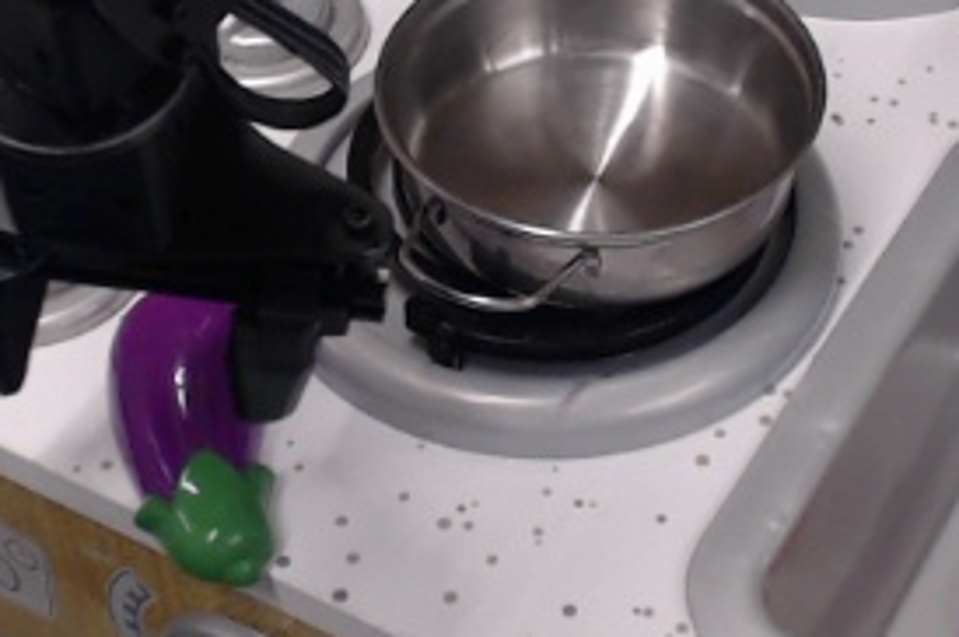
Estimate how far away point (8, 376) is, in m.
0.424
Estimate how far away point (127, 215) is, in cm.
36.1
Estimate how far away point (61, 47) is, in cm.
31.1
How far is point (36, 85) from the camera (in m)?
0.328
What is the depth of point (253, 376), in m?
0.403
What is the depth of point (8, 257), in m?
0.393
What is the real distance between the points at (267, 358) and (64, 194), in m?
0.056
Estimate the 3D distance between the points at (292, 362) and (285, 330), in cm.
1.3
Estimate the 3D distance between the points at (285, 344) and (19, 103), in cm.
7.9
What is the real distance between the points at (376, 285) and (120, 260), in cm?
4.7
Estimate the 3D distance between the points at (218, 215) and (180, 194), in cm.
0.8
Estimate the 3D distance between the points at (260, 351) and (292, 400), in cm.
2.2
